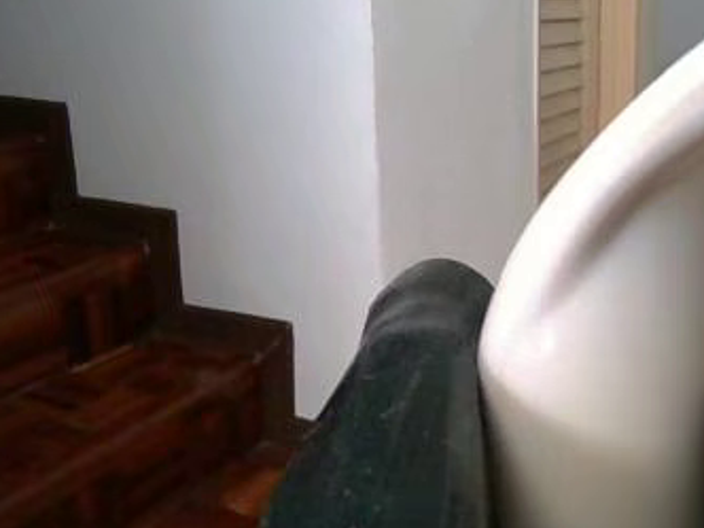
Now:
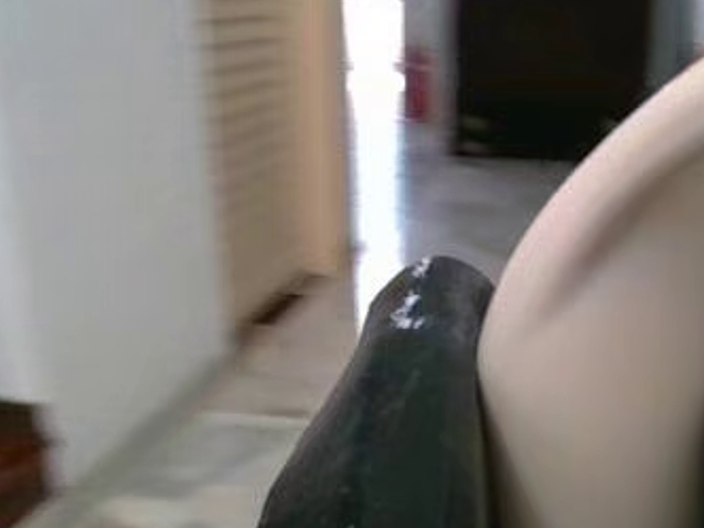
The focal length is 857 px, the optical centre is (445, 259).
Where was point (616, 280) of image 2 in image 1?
moved
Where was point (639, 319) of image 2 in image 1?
moved
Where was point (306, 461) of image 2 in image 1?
on the gripper
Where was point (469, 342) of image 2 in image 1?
on the gripper
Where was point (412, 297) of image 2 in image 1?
on the gripper
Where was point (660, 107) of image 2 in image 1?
on the gripper
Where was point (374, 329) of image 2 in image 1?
on the gripper
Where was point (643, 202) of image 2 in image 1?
on the gripper
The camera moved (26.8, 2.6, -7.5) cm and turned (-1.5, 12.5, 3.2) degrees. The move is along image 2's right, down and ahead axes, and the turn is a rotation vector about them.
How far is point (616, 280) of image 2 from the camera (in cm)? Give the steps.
Match in image 1: it moved, so can't triangulate
Depth ≈ 6.3 cm
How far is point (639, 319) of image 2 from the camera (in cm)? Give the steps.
Match in image 1: it moved, so can't triangulate
Depth ≈ 6.4 cm
